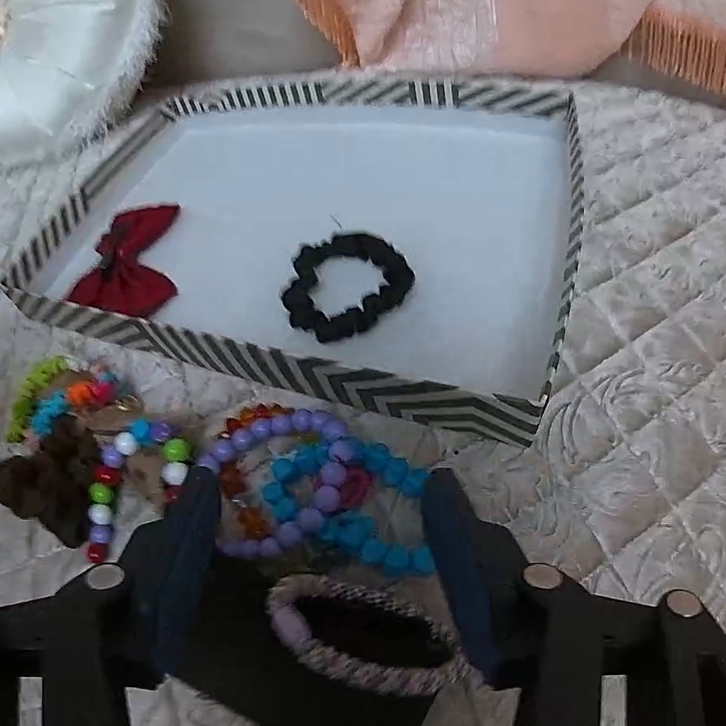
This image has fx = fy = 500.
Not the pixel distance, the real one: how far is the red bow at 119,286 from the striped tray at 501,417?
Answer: 22.0 cm.
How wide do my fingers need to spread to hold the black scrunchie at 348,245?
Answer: 6.2 cm.
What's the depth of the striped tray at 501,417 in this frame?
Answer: 16.5 cm.
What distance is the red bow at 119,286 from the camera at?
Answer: 27.7 cm.
